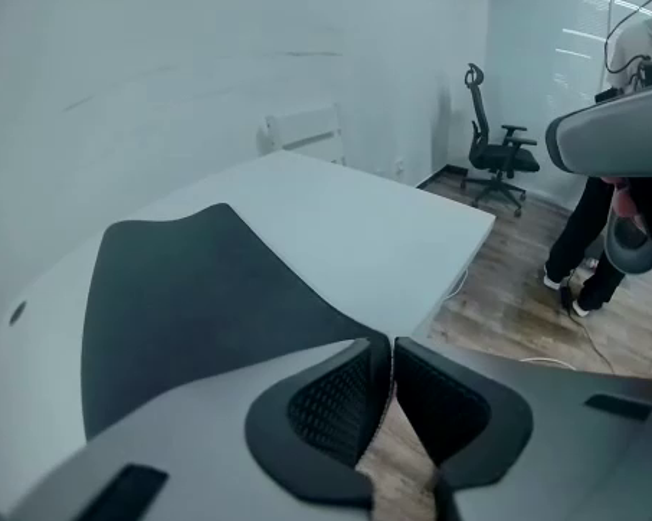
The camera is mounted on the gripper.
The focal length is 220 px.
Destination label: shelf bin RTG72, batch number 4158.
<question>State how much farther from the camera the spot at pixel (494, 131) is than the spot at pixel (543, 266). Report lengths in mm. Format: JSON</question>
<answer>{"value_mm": 563}</answer>
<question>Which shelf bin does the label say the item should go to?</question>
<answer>RTG72</answer>
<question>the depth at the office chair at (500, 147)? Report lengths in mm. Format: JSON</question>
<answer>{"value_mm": 1307}</answer>
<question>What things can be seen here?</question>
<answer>White table, dark mat, gripper fingers, office chair, person, cables, wall heater or panel</answer>
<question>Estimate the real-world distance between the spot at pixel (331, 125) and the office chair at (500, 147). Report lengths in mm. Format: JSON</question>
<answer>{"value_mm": 1559}</answer>
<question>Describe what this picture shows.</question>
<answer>A wrist or gripper camera looks past two dark gripper fingers at a white table with a dark mat on it, in a white-walled room with an office chair and a partly visible person standing on a wood-look floor.</answer>
